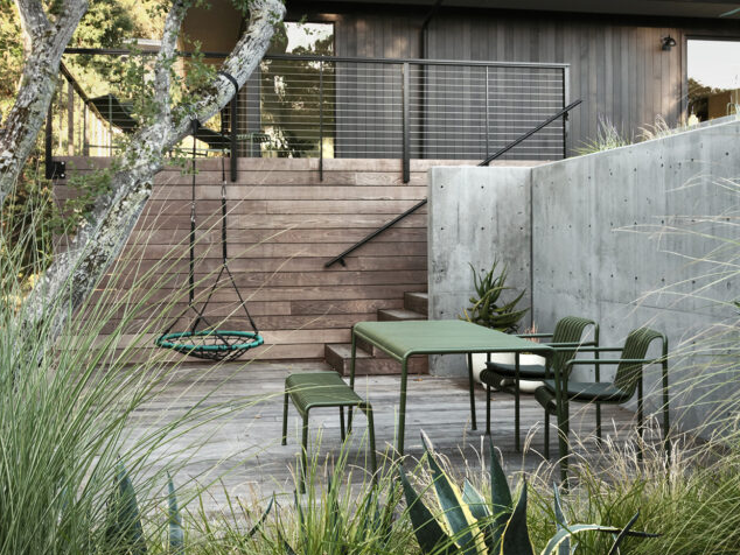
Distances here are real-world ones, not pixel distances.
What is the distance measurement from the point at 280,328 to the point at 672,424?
4552 mm

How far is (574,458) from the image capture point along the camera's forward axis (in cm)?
437

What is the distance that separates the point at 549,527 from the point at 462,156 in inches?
330

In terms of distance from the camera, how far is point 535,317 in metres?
7.95

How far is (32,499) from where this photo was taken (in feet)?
4.33

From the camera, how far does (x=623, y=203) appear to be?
6.10 meters

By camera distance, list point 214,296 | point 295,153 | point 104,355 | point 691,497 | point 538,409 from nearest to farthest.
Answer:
point 104,355 → point 691,497 → point 538,409 → point 214,296 → point 295,153

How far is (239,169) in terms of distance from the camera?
338 inches

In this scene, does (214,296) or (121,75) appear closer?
(121,75)

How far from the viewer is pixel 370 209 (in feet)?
28.8

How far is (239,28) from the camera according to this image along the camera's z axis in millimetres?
11585

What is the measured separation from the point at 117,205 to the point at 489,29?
21.5 ft

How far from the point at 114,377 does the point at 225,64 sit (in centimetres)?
585

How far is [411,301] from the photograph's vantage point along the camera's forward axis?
8.49 metres

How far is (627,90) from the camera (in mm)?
11707

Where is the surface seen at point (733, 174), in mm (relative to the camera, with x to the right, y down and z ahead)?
(2050, -584, 4798)

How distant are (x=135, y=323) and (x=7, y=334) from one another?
6.17 meters

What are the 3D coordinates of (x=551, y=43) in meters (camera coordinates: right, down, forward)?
(2.44, -3.15, 11.40)

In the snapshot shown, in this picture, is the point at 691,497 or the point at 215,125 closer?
the point at 691,497

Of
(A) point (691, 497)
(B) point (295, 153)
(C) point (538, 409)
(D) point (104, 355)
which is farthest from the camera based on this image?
(B) point (295, 153)

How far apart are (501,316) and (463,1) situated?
5007 mm

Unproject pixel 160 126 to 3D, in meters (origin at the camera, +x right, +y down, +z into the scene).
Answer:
(-1.61, -1.16, 6.54)
